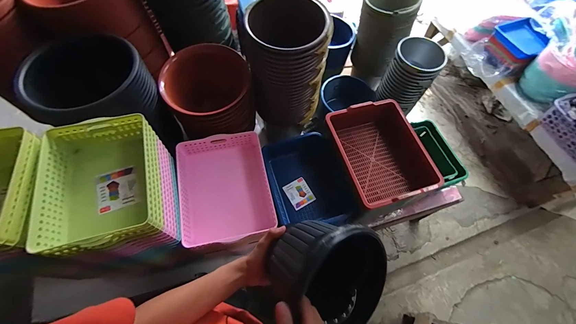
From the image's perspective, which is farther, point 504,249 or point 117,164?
point 504,249

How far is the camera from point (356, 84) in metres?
1.182

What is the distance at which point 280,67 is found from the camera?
0.775 metres

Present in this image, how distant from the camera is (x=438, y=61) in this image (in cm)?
100.2

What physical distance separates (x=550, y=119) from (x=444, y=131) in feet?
1.835

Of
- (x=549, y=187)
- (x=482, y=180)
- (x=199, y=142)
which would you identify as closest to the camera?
(x=199, y=142)

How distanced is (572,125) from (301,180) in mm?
1393

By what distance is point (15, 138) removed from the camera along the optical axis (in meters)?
0.526

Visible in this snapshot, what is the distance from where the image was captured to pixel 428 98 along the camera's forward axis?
2004mm

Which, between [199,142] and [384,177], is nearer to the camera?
[199,142]

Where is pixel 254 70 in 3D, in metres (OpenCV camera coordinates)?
(-0.104, -0.286, 0.783)

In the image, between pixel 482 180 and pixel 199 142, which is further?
pixel 482 180

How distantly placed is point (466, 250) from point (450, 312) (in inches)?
15.45

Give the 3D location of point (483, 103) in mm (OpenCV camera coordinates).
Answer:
(1555, -468, 1984)

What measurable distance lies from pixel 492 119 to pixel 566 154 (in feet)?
2.181

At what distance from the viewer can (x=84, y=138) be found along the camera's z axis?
59.8 centimetres

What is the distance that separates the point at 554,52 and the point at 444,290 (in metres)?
1.403

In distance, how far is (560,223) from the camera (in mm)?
1526

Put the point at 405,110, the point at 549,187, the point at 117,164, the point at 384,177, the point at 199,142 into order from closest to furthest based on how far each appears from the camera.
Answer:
the point at 117,164
the point at 199,142
the point at 384,177
the point at 405,110
the point at 549,187

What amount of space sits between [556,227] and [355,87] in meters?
1.563

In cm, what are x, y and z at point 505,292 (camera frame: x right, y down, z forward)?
(121.3, 73.1, 139.1)

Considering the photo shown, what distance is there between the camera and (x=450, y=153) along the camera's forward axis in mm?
1160

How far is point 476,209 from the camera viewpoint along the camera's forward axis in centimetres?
158.9
